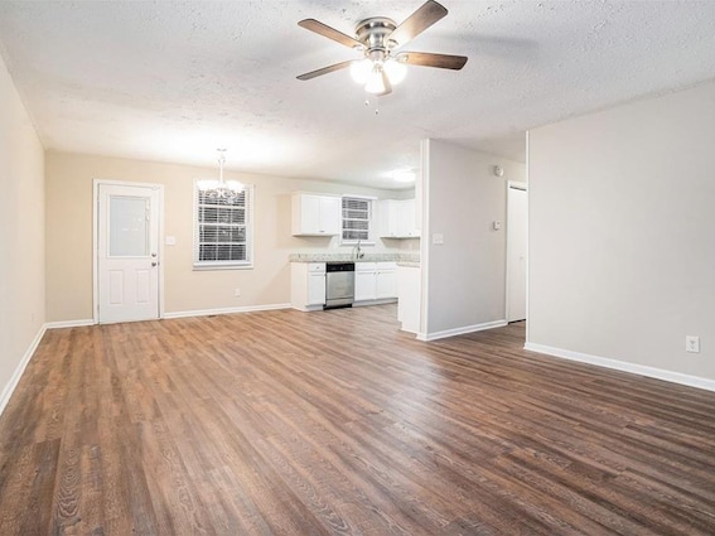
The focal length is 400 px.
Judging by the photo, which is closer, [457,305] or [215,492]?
[215,492]

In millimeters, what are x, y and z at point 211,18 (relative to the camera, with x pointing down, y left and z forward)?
(-1449, 849, 2311)

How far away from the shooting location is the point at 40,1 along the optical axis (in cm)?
215

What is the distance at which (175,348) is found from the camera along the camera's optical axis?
14.5ft

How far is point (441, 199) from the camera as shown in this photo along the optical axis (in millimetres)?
4945

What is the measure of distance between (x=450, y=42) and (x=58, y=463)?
3.32 meters

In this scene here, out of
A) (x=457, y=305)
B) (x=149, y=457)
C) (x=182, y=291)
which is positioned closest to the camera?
(x=149, y=457)

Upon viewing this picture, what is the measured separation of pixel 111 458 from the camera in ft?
6.83

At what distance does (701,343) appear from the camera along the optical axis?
3.23 metres

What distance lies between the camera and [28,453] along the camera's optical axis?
2.13m

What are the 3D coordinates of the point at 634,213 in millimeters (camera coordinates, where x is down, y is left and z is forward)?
(-487, -2489, 3616)

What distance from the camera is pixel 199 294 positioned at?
261 inches

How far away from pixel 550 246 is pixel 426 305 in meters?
1.51

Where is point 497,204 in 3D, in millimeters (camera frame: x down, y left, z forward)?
(-890, -1976, 5667)

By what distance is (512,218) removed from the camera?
233 inches

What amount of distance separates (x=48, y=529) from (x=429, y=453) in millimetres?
1718

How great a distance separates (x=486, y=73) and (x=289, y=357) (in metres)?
3.11

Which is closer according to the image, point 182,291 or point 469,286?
point 469,286

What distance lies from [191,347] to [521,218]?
4934 mm

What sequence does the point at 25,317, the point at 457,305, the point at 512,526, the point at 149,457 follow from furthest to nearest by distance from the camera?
1. the point at 457,305
2. the point at 25,317
3. the point at 149,457
4. the point at 512,526

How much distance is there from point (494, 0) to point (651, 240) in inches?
101

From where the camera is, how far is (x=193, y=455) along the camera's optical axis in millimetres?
2125

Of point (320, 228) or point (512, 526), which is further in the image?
point (320, 228)
